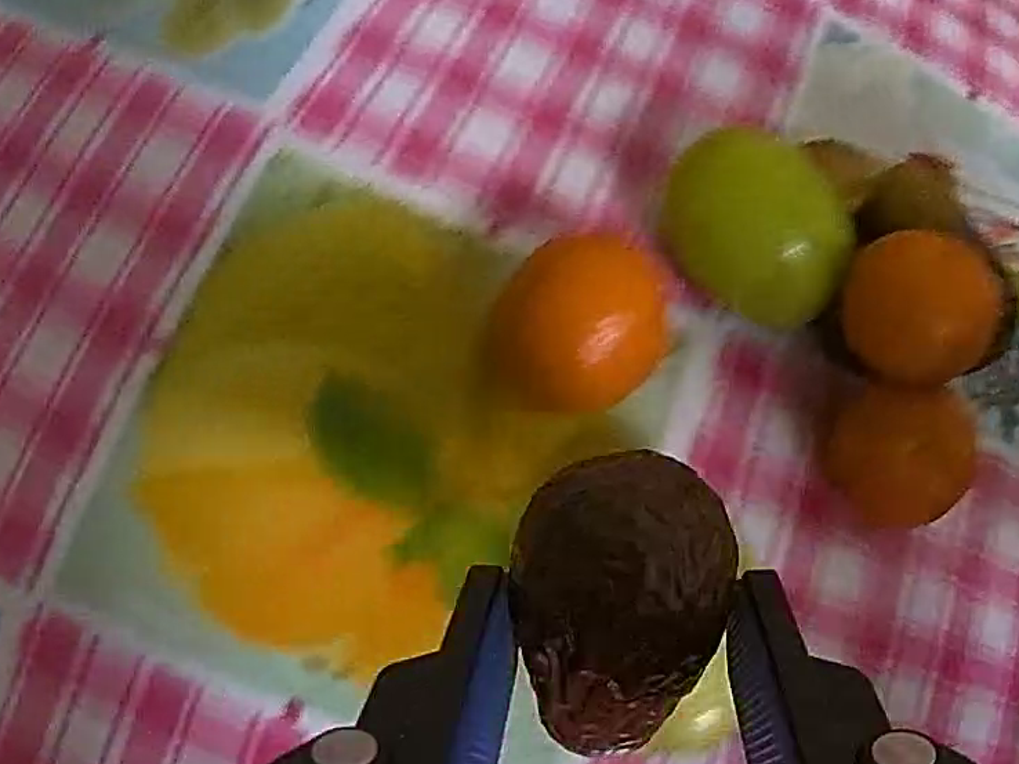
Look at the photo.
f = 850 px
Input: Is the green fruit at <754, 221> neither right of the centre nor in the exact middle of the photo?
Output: no
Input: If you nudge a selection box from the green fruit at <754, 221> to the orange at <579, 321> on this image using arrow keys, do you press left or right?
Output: left
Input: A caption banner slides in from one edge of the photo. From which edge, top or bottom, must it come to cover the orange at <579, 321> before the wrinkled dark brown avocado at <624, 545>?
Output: top
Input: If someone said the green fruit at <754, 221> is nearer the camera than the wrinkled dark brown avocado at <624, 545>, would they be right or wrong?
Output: wrong
